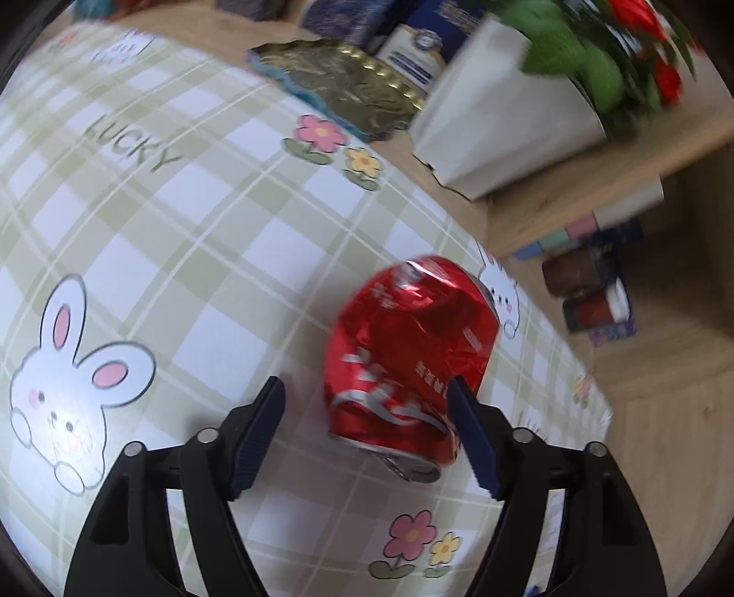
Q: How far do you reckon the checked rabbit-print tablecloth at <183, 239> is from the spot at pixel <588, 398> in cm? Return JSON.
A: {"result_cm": 52.2}
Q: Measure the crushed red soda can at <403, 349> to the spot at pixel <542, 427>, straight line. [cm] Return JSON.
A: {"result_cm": 23.4}
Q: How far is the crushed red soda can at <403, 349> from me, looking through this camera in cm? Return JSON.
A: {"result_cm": 10.8}
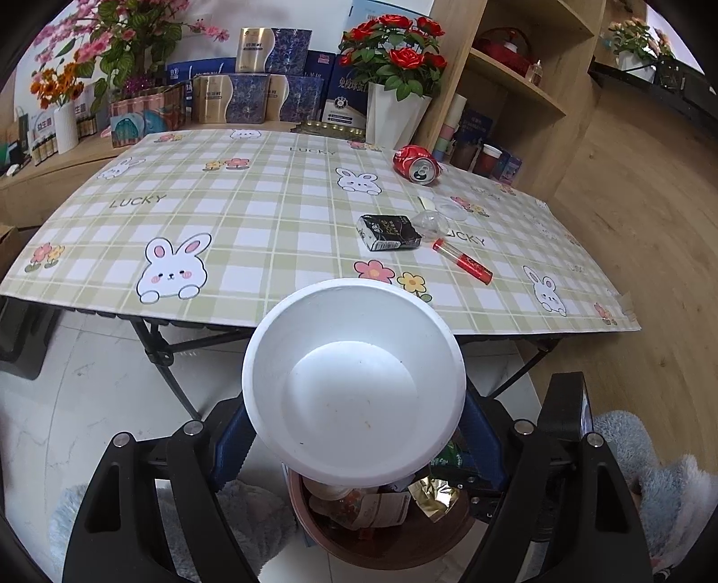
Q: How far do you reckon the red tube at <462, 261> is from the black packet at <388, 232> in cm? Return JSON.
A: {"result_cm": 9.8}
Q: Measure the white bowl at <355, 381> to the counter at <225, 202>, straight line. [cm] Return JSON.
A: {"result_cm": 29.1}
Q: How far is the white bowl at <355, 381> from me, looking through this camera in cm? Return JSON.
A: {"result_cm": 11.4}
